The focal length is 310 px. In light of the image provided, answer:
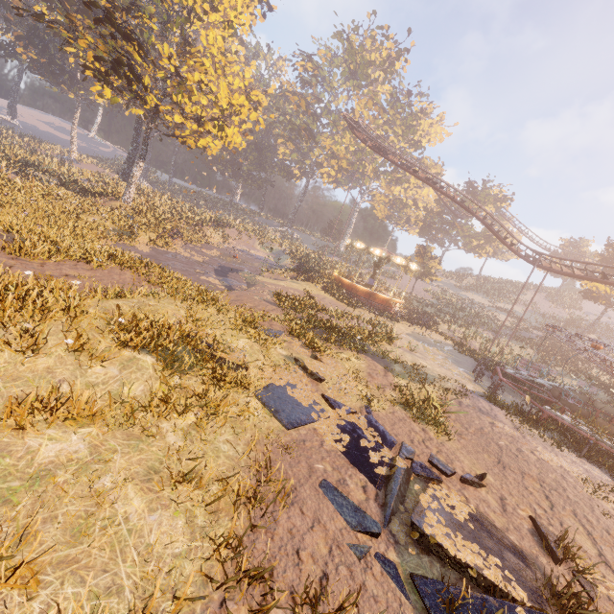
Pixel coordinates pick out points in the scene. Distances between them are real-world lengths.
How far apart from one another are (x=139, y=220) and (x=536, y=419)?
2608 cm

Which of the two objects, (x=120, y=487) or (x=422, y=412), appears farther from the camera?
(x=422, y=412)

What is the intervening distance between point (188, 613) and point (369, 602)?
87.4 inches

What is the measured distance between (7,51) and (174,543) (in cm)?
6866

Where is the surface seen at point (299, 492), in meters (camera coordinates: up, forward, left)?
(-3.08, 5.09, 0.12)

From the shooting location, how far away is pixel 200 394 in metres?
6.61

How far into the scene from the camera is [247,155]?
58094 millimetres

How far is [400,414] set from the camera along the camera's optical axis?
935 cm

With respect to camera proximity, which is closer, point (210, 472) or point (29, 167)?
point (210, 472)

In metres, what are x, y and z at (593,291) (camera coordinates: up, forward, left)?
(1.93, 37.50, -34.98)

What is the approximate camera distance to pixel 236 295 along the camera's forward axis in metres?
14.7

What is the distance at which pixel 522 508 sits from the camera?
7055 millimetres

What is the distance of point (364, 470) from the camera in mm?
6211

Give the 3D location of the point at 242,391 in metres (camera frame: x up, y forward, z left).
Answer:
(-2.02, 7.31, 1.54)

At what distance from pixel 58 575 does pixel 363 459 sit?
199 inches

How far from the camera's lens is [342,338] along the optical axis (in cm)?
1389

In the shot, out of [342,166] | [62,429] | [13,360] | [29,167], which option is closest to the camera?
[62,429]

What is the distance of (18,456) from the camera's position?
3961mm

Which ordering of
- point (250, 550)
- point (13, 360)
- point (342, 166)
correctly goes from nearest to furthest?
point (250, 550) → point (13, 360) → point (342, 166)

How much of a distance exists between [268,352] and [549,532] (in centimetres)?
766

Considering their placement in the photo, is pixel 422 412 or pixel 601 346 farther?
pixel 601 346

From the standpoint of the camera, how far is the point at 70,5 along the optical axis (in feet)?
90.5

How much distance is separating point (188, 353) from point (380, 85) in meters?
71.9
